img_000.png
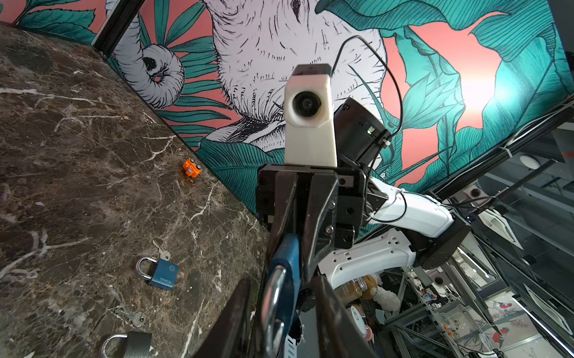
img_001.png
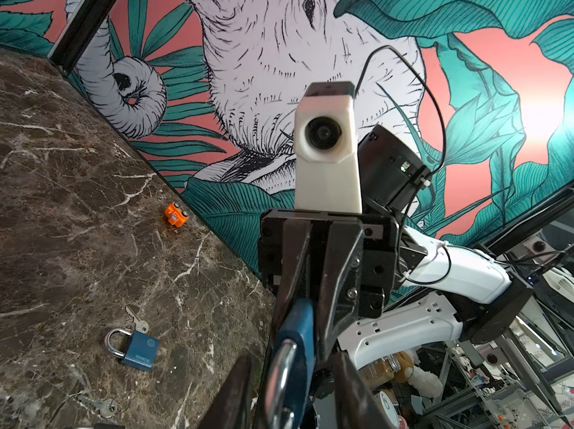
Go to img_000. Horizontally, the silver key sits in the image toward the left.
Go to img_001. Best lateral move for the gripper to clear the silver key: right.
